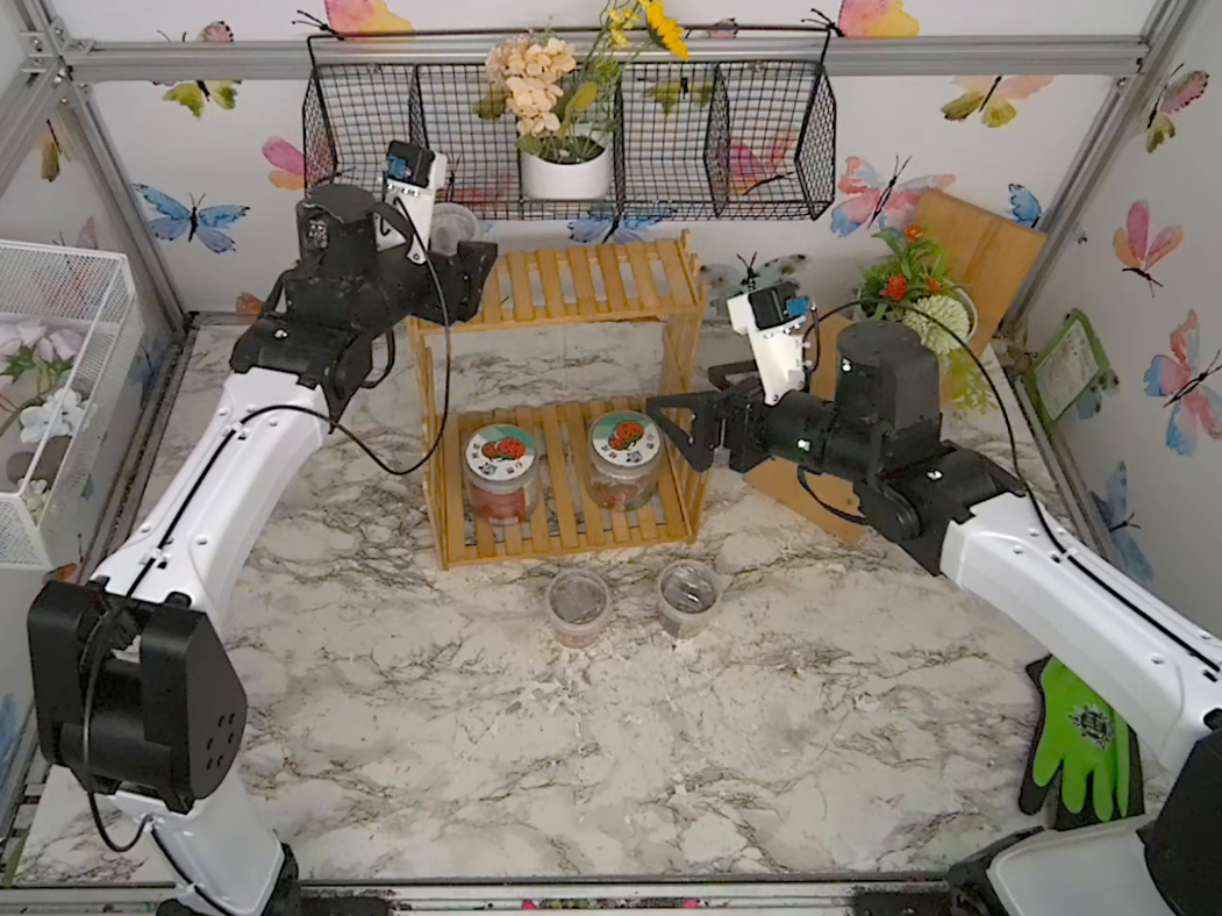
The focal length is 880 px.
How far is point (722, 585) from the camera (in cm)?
97.6
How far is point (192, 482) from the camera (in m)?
0.517
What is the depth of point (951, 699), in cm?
89.4
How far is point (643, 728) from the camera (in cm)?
87.7
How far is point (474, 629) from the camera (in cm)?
94.5
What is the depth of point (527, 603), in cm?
96.1
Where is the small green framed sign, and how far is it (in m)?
(1063, 376), 1.151 m
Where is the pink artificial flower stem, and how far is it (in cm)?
(20, 363), 75.9 cm
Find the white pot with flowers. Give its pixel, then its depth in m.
(556, 100), 0.844 m
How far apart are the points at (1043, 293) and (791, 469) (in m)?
0.707
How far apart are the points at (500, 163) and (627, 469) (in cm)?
35.5
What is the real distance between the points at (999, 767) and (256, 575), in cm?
79.5
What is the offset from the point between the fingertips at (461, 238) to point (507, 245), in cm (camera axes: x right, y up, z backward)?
4.4, -0.7, 0.0
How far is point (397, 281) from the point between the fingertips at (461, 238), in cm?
13.8
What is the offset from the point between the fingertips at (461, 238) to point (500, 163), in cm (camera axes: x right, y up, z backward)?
3.1, 10.0, -10.7
